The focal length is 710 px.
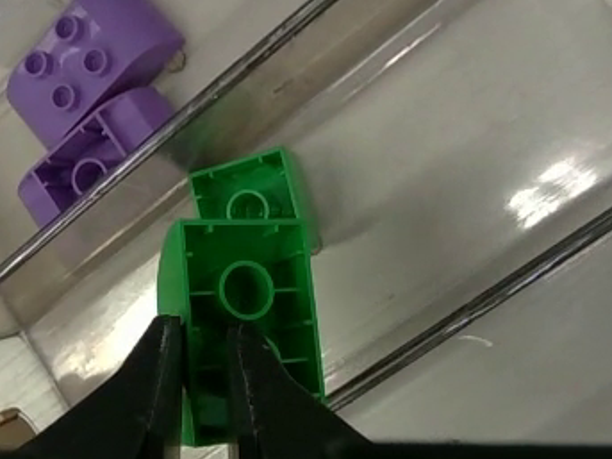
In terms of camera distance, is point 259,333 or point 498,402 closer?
point 259,333

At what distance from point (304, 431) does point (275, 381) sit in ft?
0.064

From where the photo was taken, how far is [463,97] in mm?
222

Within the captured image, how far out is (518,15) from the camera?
21.8cm

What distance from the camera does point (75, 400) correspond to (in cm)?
24.9

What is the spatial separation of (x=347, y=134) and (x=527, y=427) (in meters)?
0.104

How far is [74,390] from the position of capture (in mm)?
249

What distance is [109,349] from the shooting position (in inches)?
9.67

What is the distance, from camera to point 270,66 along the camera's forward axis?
0.597 ft

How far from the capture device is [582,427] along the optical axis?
0.216m

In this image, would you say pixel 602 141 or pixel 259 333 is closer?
pixel 259 333

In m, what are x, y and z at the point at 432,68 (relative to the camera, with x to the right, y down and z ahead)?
(0.038, -0.049, 0.223)

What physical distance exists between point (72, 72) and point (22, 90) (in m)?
0.020

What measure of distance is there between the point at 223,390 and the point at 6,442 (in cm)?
11.6

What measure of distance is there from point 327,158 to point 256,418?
0.148m

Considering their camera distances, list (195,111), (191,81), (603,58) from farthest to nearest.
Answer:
(191,81)
(603,58)
(195,111)

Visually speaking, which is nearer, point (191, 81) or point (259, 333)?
point (259, 333)

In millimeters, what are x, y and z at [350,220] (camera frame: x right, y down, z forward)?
(14, -3, 228)

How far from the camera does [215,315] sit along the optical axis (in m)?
0.140

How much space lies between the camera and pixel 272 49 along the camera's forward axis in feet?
0.569

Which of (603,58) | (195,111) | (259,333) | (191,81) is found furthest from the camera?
(191,81)

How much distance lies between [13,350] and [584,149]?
0.200 metres

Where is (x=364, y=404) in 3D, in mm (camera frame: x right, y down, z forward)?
(18, 56, 228)
